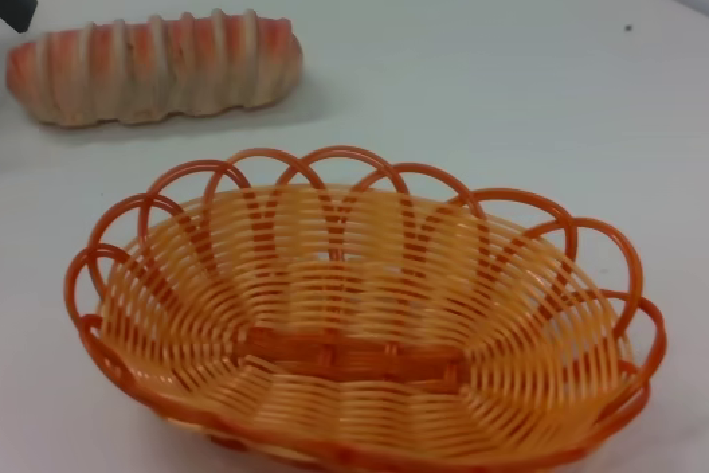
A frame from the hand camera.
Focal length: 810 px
The length of the elongated cream toy loaf at <156, 69> is what?
I make the elongated cream toy loaf at <156, 69> about 14.4 cm.

Exceeds 2.8 cm in width: the elongated cream toy loaf at <156, 69>? True or false?
true

I need the actual distance from the white bench at <458, 16> to the elongated cream toy loaf at <156, 69>, not the on-screen one.
Approximately 21.1 cm.

